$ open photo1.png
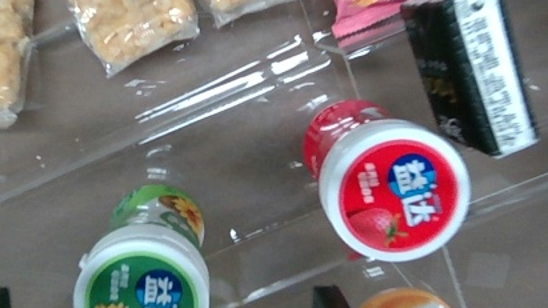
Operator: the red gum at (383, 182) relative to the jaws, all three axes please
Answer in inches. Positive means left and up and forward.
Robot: [-3.1, 0.9, 1.8]
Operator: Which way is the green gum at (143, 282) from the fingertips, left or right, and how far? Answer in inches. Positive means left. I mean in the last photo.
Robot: 0.5
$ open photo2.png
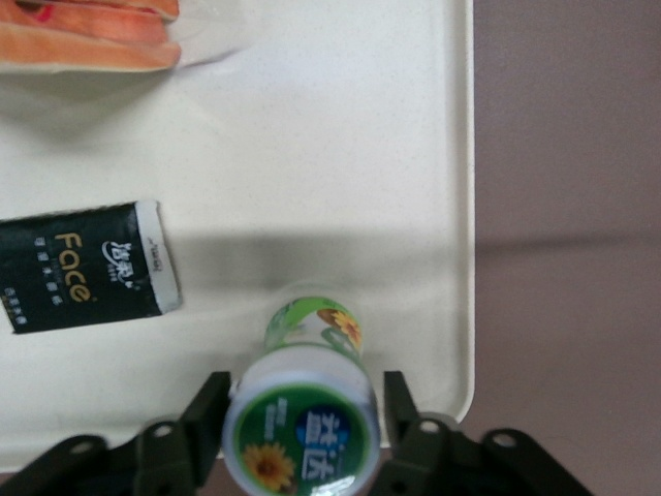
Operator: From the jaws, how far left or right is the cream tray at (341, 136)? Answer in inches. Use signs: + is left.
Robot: -0.5
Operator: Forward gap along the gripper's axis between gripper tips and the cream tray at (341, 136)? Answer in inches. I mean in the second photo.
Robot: 2.0
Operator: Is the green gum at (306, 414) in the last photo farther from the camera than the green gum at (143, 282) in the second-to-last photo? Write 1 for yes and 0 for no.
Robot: 0
